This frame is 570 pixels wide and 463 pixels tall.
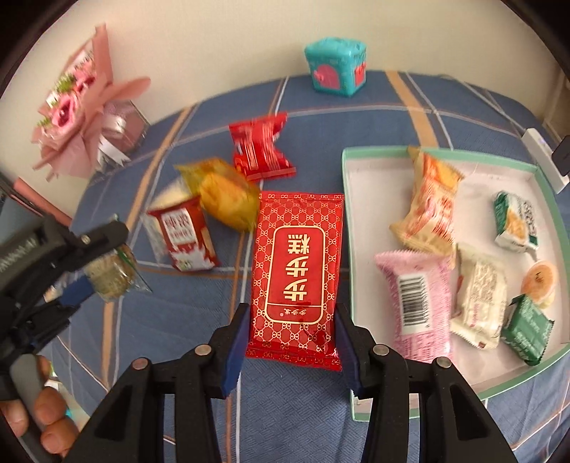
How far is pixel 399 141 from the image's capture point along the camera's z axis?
214mm

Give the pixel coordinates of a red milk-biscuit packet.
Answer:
[184,237]

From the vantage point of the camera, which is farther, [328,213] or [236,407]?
[236,407]

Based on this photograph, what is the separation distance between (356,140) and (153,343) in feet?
1.094

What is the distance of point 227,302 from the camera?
0.196 m

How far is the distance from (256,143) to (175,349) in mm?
242

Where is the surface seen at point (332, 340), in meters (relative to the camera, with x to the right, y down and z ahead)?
(0.022, 0.046, 0.106)

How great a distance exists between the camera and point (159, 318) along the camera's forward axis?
20.8 centimetres

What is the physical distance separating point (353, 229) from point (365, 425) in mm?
171

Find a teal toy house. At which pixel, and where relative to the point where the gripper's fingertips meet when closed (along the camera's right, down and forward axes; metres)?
(335, 66), offset (0.068, -0.312, 0.105)

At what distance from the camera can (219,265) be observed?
0.214 m

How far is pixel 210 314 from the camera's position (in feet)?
0.642

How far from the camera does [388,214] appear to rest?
0.186m

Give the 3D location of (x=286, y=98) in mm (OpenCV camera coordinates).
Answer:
(-4, -252, 300)

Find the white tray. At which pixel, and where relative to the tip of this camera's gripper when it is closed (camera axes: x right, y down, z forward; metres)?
[347,167], offset (0.061, -0.125, 0.086)

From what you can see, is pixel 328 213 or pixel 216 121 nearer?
pixel 328 213

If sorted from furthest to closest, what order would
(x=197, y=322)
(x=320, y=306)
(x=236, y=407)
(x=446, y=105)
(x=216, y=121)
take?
1. (x=216, y=121)
2. (x=446, y=105)
3. (x=197, y=322)
4. (x=236, y=407)
5. (x=320, y=306)

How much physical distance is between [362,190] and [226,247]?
0.488 ft

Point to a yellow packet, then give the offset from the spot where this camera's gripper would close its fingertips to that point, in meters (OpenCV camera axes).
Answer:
(224, 192), offset (-0.062, -0.093, 0.069)

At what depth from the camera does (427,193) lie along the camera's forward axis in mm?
158

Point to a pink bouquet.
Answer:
(78, 107)

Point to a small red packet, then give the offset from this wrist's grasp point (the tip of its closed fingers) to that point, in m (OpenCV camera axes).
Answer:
(262,149), offset (-0.031, -0.152, 0.100)

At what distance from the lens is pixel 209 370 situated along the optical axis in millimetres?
68
